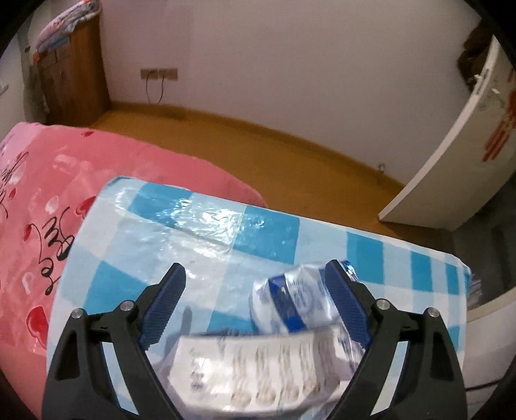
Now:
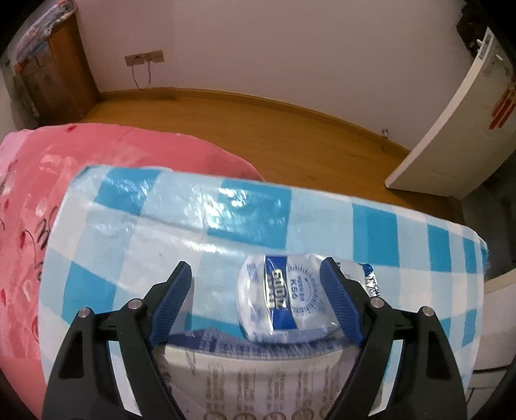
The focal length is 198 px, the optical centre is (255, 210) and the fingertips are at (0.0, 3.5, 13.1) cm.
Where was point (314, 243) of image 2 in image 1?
[316, 261]
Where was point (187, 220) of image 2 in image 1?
[216, 235]
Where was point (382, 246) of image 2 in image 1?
[369, 267]
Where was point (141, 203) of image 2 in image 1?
[176, 217]
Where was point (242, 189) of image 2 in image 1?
[260, 215]
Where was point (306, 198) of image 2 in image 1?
[311, 226]
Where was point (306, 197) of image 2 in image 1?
[311, 225]
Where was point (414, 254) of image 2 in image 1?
[398, 274]
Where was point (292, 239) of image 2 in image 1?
[299, 257]
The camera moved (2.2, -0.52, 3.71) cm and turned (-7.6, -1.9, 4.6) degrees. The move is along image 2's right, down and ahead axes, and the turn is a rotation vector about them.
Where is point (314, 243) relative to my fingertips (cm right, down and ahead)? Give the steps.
Same point in image 1: (316, 261)
Lens distortion: too large to triangulate
Depth ≈ 14.4 cm
Right of the camera ≈ 4.5 cm
Down from the camera ≈ 2.4 cm
Offset = (right, down, depth) - fingertips = (4.5, 2.4, 14.4) - (0.0, 3.5, 13.1) = (4.5, -1.1, 1.3) cm
Between the fingers? no
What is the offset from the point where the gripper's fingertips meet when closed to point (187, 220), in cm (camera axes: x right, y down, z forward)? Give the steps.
Same point in image 1: (216, 235)
Lens distortion: small
Corrected for the turn = (216, 235) rotated by (7.6, 1.9, -4.6) degrees = (224, 211)
Disparity in x = 224 - 187 = 37 px
Pixels from centre = 224 - 255 = -31 px
Depth = (focal length × move right - pixels from centre × move ahead) / disparity = (198 × 2.2 - (-31) × 3.71) / 37 = (435.6 - (-115.01)) / 37 = 550.61 / 37 = 14.9 cm
Right of the camera ≈ -5.3 cm
Down from the camera ≈ 0.8 cm
Offset = (right, down, depth) - fingertips = (-5.3, 0.8, 14.9) - (0.0, 3.5, 13.1) = (-5.3, -2.7, 1.8) cm
Between the fingers? no
